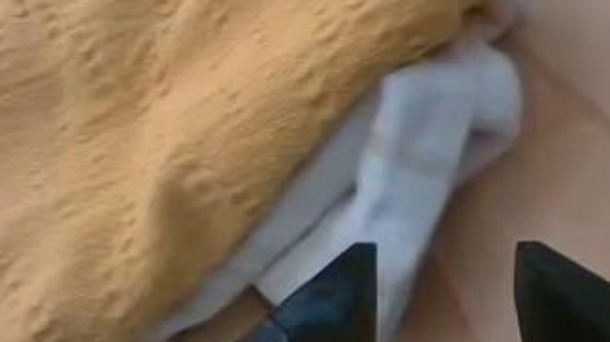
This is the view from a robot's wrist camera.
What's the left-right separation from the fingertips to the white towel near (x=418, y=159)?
0.005 metres to the left

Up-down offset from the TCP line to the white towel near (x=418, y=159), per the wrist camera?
0.003 metres up

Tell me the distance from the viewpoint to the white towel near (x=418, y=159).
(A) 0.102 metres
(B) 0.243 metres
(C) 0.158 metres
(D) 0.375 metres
(C) 0.158 metres

